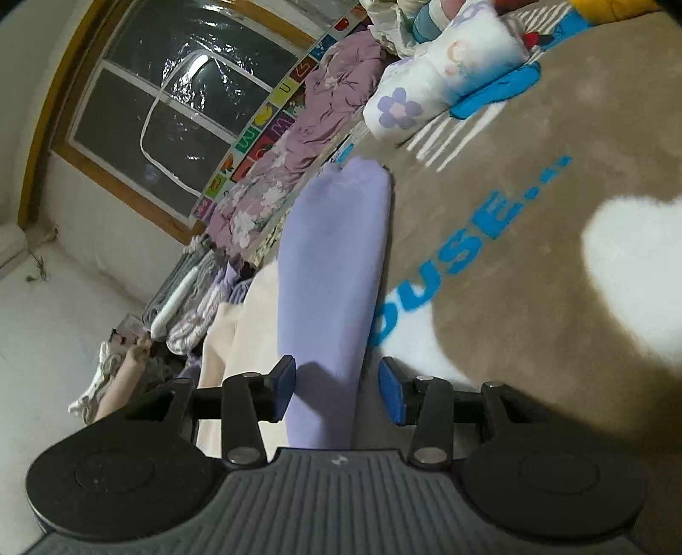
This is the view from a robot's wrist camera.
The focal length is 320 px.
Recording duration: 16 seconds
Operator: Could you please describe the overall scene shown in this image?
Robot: The tilted view shows a room in which a black gripper is positioned over a brown and white blanket with blue lettering. A lavender cloth lies between the jaws, with other folded and rolled fabrics nearby. A wood-framed window with dark panes is set in the pale wall behind.
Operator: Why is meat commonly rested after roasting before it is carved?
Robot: Resting allows the meat to retain more of its juices when it is carved.
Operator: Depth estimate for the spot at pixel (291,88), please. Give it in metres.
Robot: 1.44 m
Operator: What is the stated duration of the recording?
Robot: The stated duration of the recording is 16 seconds.
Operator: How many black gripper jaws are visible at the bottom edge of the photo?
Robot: Two jaws
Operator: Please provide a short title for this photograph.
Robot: Gripper Above Laid-Out Fabrics
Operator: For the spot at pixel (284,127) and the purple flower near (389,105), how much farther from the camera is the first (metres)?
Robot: 1.27 m
